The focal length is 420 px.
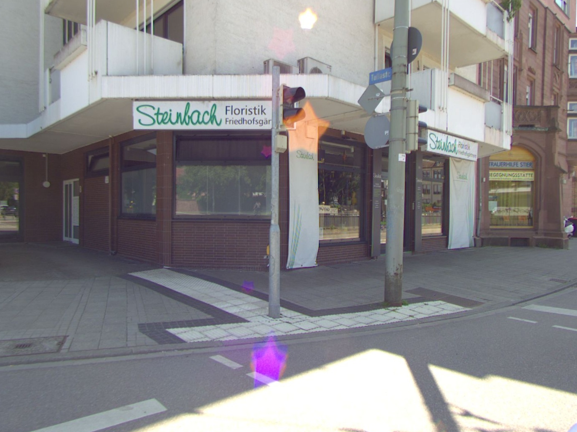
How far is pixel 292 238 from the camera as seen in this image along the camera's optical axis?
30.7 ft

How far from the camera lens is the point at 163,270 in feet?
29.1

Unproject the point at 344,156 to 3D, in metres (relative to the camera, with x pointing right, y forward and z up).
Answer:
(1.76, 13.54, 1.84)

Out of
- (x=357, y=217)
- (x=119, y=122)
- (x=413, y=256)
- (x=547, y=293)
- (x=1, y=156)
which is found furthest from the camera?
(x=1, y=156)

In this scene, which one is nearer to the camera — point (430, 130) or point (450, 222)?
point (430, 130)

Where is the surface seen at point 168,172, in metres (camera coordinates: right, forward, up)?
(-2.76, 9.33, 0.95)

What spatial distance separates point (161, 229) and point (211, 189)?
1441mm

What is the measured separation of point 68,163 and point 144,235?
6.32 meters

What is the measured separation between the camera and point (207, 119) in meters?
7.51

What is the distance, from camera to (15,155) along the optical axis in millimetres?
13952

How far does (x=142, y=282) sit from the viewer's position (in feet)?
24.9

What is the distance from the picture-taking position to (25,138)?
11643 millimetres

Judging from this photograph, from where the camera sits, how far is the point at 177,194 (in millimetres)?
9450

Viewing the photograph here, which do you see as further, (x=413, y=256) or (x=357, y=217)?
(x=413, y=256)

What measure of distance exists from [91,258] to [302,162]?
5960 millimetres

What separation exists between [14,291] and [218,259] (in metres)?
4.08

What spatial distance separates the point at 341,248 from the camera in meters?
10.8

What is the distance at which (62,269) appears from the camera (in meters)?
8.70

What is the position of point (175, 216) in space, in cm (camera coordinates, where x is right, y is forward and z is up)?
(-261, 940, -1)

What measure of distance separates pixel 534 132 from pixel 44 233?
759 inches

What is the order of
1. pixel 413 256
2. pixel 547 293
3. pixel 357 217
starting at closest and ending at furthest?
pixel 547 293
pixel 357 217
pixel 413 256

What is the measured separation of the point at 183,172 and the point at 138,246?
2401mm

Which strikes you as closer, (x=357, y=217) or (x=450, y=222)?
(x=357, y=217)
